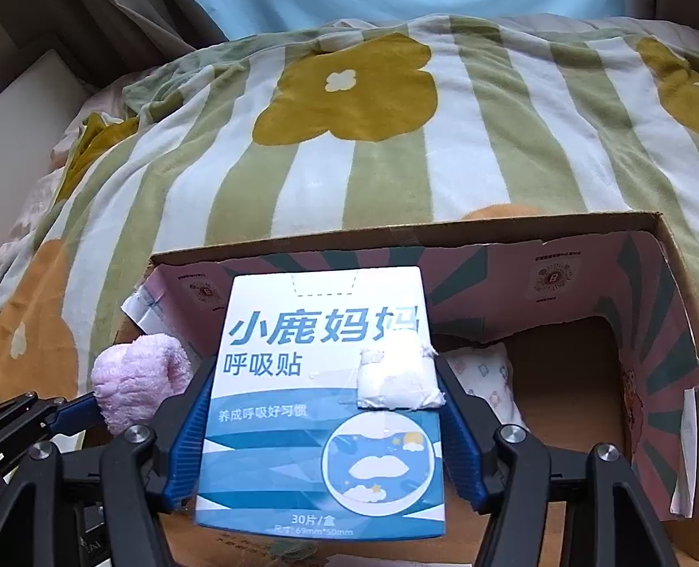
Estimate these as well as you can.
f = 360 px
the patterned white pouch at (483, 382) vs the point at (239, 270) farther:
The point at (239, 270).
